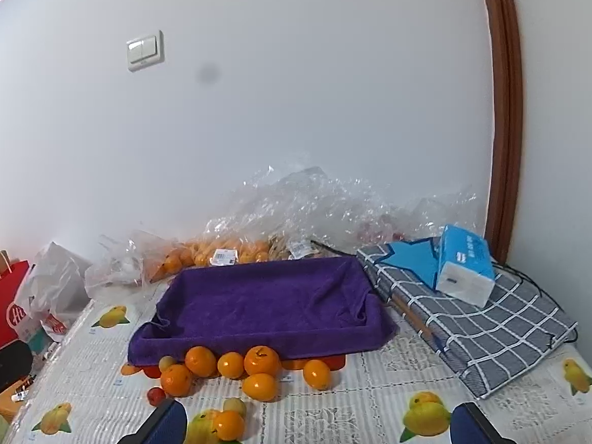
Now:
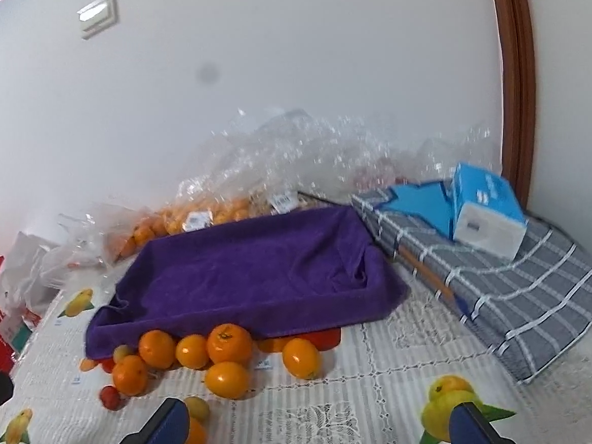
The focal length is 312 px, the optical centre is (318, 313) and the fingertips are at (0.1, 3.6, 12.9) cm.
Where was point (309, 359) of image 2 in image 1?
[324, 375]
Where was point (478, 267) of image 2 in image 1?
[453, 313]
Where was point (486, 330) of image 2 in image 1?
[454, 360]
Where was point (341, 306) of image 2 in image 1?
[346, 338]
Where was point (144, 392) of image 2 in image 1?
[186, 394]
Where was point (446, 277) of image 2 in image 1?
[427, 320]
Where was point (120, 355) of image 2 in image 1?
[166, 363]
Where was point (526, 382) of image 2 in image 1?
[483, 398]
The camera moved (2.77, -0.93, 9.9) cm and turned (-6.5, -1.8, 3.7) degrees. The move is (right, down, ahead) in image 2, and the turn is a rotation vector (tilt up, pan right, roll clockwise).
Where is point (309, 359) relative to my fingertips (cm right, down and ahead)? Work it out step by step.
Same point in image 1: (324, 375)
Lens distortion: small
With the camera's turn undone = (324, 375) rotated by (6.5, 1.8, -3.7) degrees = (336, 338)
Parallax in x = 336 - 309 = 27 px
Pixels from centre = 336 - 318 = 18 px
Depth = (focal length * move right - pixels from centre * move ahead) / parallax = (312 * 2.77 - 18 * 9.9) / 27 = (864.24 - 178.2) / 27 = 686.04 / 27 = 25.4 cm
Right of the camera = (x - centre x) * depth / focal length = (309 - 318) * 25.4 / 312 = -0.7 cm
Down from the camera = (y - centre y) * depth / focal length = (359 - 313) * 25.4 / 312 = 3.7 cm
From the fingertips = (right, down, depth) - fingertips = (-0.7, 3.7, 25.4) - (0.1, 3.6, 12.9) = (-0.8, 0.1, 12.5) cm
Between the fingers? no
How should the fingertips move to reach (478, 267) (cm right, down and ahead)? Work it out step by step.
Same point in image 1: (453, 313)
Lens distortion: too large to triangulate
Depth ≈ 30.5 cm
Right of the camera ≈ 17.4 cm
Down from the camera ≈ -5.0 cm
From the fingertips = (right, down, depth) - fingertips = (17.4, -5.0, 30.5) - (0.1, 3.6, 12.9) = (17.3, -8.6, 17.6) cm
Between the fingers? no
